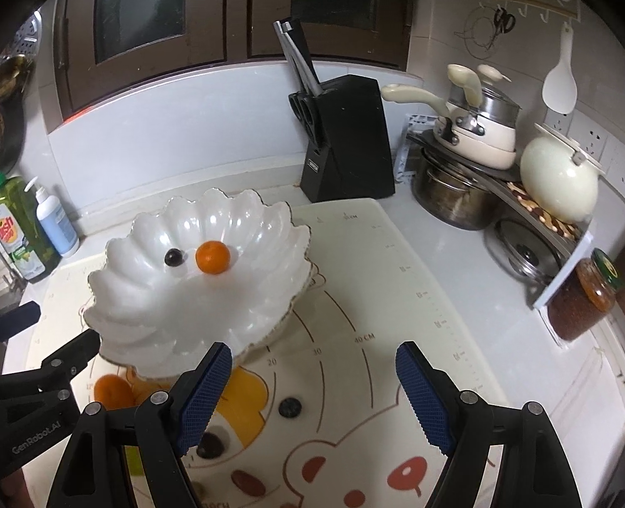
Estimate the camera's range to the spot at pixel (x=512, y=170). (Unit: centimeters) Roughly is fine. 36 centimeters.
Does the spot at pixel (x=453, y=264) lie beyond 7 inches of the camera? Yes.
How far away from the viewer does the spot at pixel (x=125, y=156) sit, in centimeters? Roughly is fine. The camera is 36 centimeters from the spot at pixel (x=125, y=156).
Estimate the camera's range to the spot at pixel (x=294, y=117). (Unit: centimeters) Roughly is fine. The camera is 43 centimeters from the spot at pixel (x=294, y=117).
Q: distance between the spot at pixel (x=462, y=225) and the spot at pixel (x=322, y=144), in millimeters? Somewhere around 299 millimeters.
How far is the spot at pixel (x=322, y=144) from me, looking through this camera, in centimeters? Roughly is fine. Somewhere near 39 centimeters.
